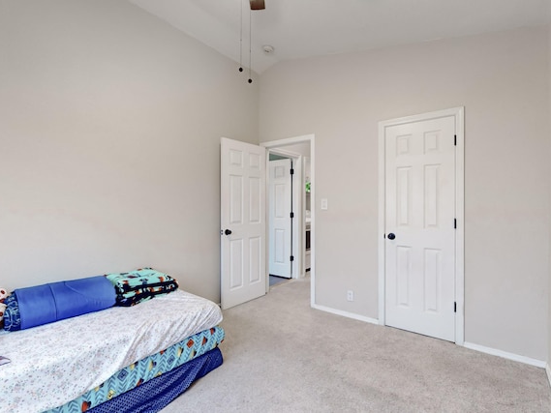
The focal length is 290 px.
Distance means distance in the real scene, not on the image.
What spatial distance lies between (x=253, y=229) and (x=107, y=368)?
2.22 metres

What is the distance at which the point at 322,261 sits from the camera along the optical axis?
10.8 feet

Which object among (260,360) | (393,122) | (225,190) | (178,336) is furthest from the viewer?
(225,190)

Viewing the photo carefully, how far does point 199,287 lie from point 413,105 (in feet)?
9.25

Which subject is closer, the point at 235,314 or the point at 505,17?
the point at 505,17

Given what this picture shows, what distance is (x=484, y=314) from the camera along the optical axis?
237 cm

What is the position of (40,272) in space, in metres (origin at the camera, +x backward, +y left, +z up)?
(-2.10, 1.66, -0.47)

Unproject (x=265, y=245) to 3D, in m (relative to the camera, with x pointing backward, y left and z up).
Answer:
(-3.84, 0.13, -0.51)

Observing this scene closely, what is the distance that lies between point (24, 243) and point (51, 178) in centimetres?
48

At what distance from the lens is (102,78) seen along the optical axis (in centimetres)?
241

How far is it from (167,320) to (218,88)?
8.41 feet

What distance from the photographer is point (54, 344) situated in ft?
5.05

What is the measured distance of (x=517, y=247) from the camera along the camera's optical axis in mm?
2223

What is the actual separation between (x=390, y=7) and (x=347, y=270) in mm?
2422

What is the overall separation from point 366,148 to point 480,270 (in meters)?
1.48

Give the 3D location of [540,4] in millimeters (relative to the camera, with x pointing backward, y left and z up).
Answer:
(-1991, -1842, 1404)

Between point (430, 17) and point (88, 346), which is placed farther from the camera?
point (430, 17)

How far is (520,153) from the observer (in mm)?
2205

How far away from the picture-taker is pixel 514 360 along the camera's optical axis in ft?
7.30

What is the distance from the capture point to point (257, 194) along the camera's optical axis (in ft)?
12.1

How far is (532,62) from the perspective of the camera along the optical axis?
218cm

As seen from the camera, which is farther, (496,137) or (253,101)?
(253,101)

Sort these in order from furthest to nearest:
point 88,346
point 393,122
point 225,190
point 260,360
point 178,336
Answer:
point 225,190, point 393,122, point 260,360, point 178,336, point 88,346
